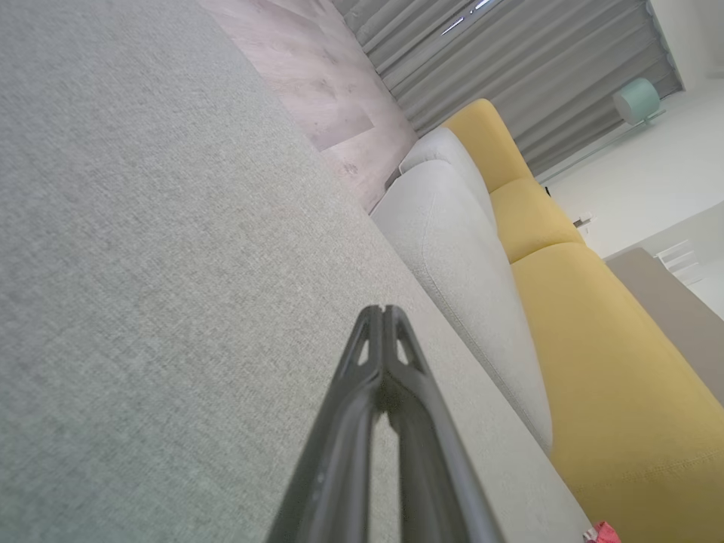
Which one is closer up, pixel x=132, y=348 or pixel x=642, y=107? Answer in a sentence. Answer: I'd say pixel x=132, y=348.
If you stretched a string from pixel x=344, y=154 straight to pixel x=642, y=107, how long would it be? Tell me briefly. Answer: Around 2.44 m.
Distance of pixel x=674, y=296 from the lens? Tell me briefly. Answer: 1.32 m, roughly.
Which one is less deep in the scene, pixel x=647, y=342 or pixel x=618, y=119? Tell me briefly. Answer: Pixel x=647, y=342.
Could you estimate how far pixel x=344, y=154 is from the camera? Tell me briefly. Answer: Roughly 1.57 m from the viewpoint.
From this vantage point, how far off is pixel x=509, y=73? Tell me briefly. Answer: Somewhere near 3.14 m.
